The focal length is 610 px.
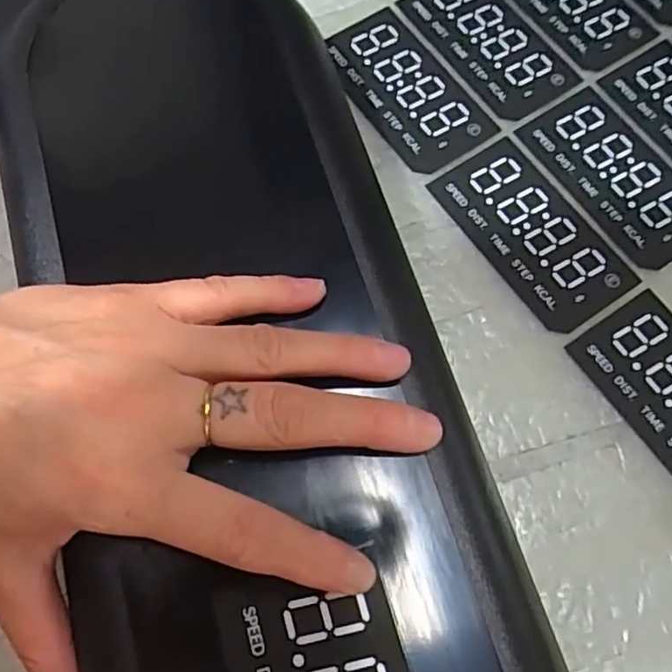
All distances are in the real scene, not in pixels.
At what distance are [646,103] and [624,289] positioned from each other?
10.3cm

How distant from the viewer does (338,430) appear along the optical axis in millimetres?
177

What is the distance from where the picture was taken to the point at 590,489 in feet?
0.79

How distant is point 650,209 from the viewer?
28.4 cm

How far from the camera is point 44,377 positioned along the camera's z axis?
16.5cm

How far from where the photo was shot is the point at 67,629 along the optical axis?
0.591 ft

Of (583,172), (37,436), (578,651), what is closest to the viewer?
(37,436)

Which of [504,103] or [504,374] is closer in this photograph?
[504,374]

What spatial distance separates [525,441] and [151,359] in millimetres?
152

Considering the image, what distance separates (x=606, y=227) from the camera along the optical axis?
0.915 ft

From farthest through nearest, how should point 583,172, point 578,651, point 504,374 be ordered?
point 583,172 → point 504,374 → point 578,651

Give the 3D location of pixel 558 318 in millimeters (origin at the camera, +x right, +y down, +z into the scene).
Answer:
(95, -7, 262)

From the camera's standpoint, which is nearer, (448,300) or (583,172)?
(448,300)

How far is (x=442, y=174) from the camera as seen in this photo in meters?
0.29

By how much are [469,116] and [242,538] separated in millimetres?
229

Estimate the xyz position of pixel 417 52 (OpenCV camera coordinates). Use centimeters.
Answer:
(4.1, -14.2, 30.9)

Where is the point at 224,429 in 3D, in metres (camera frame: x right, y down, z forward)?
(-0.032, 0.027, 0.171)

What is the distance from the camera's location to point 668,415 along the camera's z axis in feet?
0.82

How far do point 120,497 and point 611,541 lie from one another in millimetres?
182

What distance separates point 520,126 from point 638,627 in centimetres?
22.1

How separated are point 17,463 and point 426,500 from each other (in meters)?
0.12

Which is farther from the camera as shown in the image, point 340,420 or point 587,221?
point 587,221

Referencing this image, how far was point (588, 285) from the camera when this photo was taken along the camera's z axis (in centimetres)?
26.9
